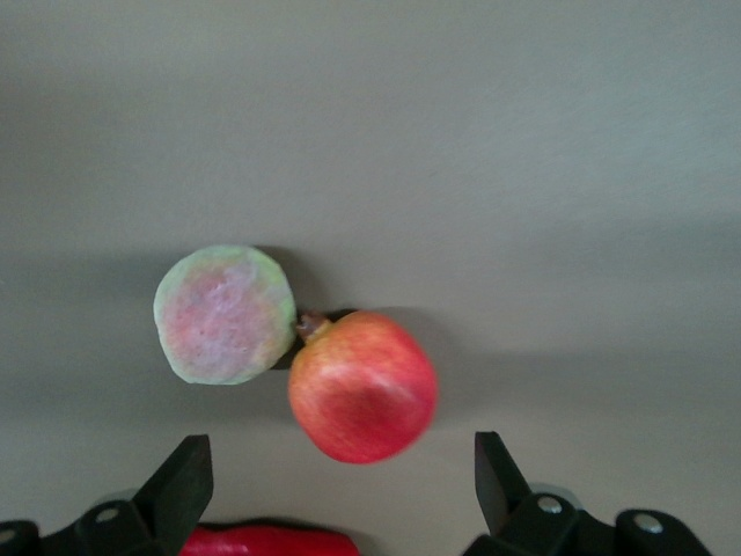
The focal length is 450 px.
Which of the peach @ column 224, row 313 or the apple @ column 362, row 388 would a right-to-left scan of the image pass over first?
the apple
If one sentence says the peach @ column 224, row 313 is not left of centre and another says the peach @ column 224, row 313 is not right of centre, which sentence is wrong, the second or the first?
the first
